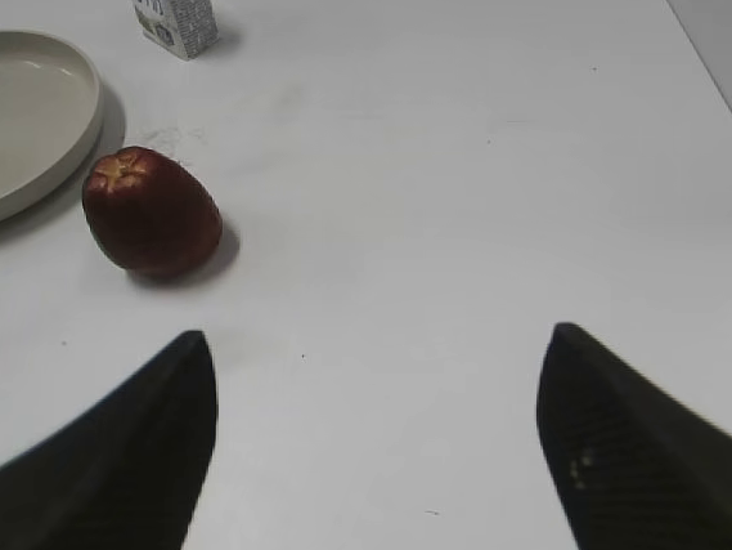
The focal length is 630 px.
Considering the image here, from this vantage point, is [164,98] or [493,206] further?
[164,98]

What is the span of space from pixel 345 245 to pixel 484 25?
247 mm

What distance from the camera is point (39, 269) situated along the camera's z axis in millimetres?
435

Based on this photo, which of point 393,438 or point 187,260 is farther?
point 187,260

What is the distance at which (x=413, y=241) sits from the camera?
0.406 metres

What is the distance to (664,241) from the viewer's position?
37.9 centimetres

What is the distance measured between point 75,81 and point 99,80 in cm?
3.3

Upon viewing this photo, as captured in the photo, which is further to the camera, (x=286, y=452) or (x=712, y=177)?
(x=712, y=177)

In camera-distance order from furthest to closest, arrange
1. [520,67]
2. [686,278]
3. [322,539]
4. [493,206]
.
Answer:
1. [520,67]
2. [493,206]
3. [686,278]
4. [322,539]

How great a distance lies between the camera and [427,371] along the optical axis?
35.7 cm

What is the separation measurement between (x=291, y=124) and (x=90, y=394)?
236 mm

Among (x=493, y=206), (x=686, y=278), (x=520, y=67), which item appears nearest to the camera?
(x=686, y=278)

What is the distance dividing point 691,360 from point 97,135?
1.419 feet

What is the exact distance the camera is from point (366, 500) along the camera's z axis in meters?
0.325

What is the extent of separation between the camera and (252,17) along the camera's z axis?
0.565m

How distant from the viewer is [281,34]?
21.53 inches

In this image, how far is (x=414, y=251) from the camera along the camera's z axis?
402 mm

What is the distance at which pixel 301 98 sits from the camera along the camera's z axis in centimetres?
49.9

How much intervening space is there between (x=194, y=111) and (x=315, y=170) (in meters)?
0.126

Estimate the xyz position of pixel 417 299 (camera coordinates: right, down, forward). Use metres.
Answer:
(0.031, 0.015, 0.383)

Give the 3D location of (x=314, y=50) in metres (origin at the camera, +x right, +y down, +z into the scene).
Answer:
(-0.043, -0.189, 0.529)

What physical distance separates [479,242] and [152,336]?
21.0cm

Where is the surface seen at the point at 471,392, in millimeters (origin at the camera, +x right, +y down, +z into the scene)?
(58, 64, 346)
